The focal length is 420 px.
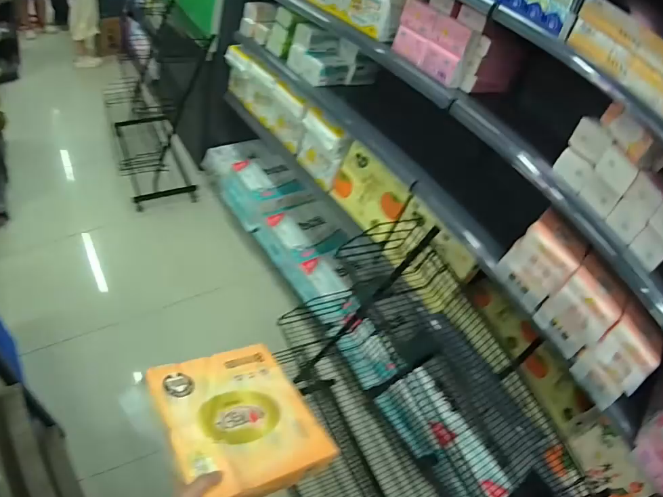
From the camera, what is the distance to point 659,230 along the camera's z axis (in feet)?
2.520

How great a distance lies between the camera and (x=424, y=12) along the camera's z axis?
1073 millimetres

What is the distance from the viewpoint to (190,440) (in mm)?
549

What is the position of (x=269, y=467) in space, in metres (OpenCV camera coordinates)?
(-0.089, 0.336, 0.569)

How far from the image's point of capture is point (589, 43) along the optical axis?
2.507 ft

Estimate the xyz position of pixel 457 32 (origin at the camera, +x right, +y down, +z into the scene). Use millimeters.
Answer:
(374, -614, 1042)

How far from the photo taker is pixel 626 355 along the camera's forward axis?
80.3 cm

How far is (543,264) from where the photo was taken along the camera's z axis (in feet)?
3.198

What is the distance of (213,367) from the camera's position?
2.298 feet

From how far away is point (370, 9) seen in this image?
1241 mm

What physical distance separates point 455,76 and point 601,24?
477mm

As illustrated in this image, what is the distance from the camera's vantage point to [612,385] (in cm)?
83.0

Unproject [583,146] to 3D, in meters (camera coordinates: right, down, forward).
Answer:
(0.628, -0.246, 0.869)
